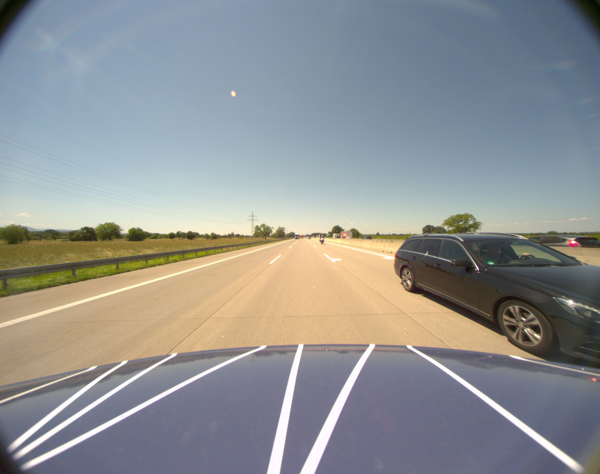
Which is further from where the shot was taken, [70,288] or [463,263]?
[70,288]

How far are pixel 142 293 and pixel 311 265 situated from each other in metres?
7.73

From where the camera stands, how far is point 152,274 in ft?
34.0

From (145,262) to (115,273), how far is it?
553cm

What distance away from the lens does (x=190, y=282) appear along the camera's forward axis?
26.9ft

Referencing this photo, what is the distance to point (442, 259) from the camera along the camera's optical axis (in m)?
5.64

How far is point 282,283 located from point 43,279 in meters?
10.6

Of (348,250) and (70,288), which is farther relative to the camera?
(348,250)

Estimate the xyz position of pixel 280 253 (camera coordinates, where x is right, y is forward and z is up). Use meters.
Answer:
(-2.04, 21.07, -1.39)

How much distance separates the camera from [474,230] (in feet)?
250

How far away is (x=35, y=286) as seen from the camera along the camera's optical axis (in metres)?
7.43

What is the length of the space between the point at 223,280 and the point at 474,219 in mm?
97850

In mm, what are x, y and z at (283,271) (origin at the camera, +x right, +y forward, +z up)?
(-808, 9895, -1525)

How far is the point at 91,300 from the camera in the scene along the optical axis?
6.05 meters

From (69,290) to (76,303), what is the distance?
8.43 feet

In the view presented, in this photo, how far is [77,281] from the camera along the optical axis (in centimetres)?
836

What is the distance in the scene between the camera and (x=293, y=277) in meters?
8.44

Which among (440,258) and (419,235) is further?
(419,235)

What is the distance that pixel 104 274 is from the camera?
991 centimetres

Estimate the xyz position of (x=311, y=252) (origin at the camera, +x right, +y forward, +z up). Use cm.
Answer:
(102, 2154, -130)

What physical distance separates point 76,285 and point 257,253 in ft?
44.7

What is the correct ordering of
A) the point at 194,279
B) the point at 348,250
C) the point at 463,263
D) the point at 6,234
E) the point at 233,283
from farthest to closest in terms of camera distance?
the point at 6,234
the point at 348,250
the point at 194,279
the point at 233,283
the point at 463,263

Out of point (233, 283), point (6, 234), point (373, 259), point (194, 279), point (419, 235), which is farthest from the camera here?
point (6, 234)
